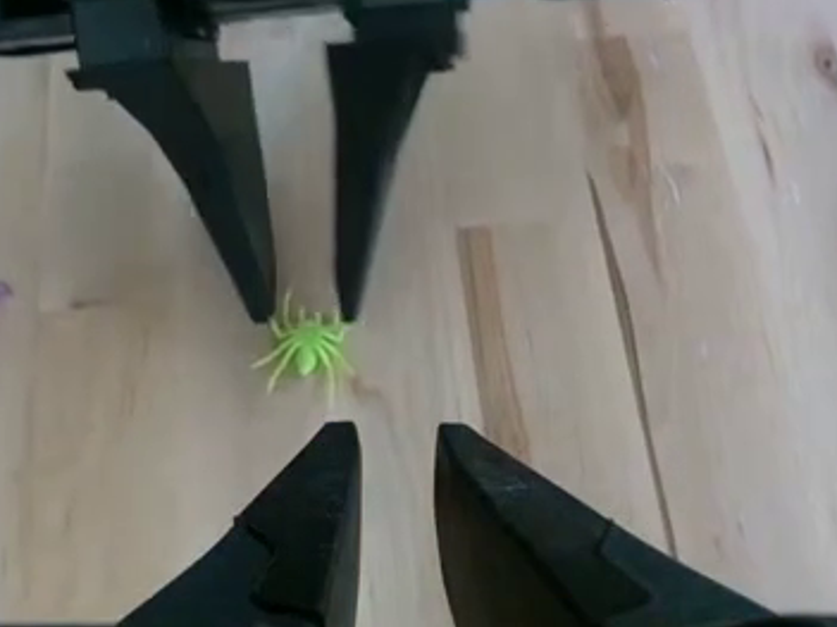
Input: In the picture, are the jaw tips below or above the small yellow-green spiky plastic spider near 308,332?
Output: below
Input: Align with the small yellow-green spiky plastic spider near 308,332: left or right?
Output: left
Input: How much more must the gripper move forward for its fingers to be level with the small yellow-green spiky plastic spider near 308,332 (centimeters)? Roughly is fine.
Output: 12 cm
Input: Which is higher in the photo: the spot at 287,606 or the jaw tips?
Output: the jaw tips
